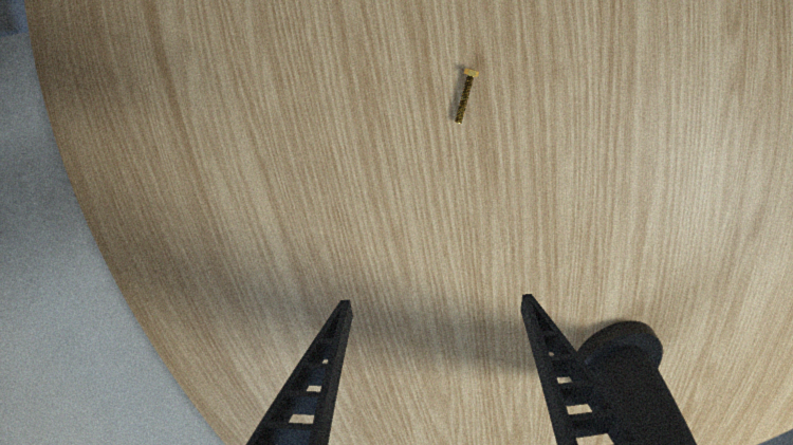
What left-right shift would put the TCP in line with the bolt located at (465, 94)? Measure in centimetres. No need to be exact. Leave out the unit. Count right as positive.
2

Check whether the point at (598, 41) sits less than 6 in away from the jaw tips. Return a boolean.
false

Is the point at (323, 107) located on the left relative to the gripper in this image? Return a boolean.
true

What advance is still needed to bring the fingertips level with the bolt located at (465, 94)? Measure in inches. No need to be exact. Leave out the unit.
6

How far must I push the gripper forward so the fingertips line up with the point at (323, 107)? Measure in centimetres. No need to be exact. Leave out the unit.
16

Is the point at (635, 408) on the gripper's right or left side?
right

